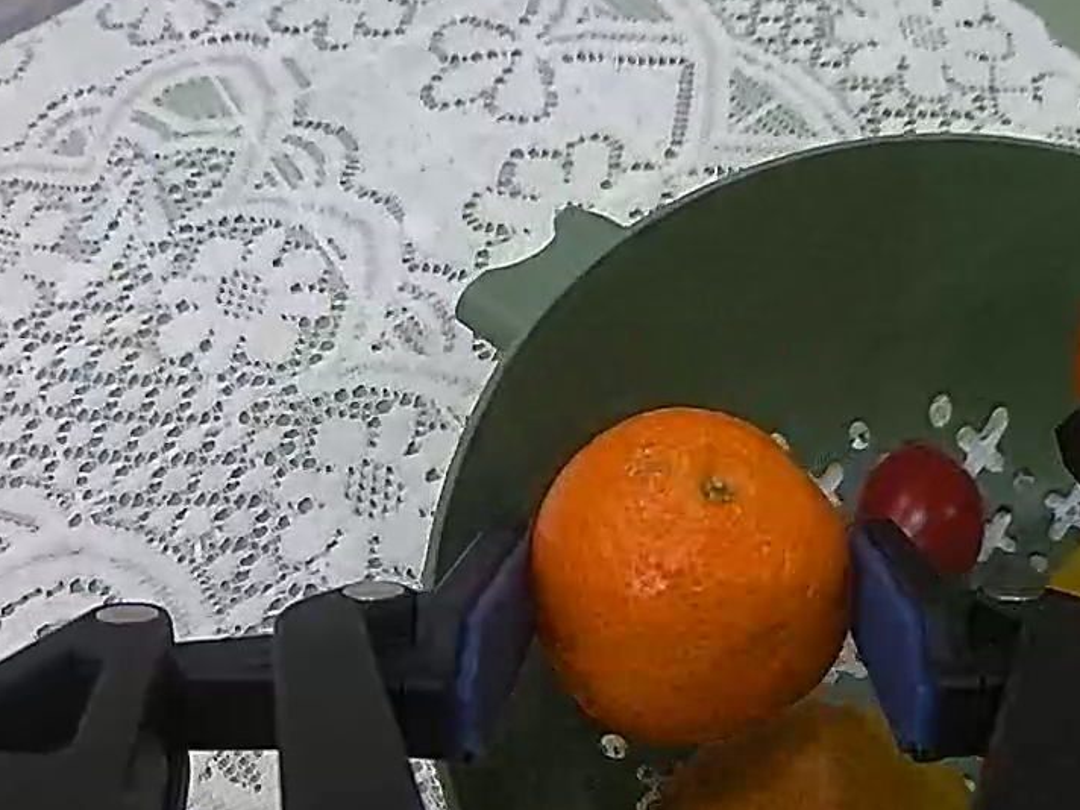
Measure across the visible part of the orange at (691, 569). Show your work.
True size ≈ 4.5 cm
Edges: (672, 407), (712, 744)
Apparent size = √((712 - 672)² + (744 - 407)²) = 339 px
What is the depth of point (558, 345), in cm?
20.0
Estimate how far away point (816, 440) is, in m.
0.267
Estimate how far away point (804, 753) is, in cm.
17.6
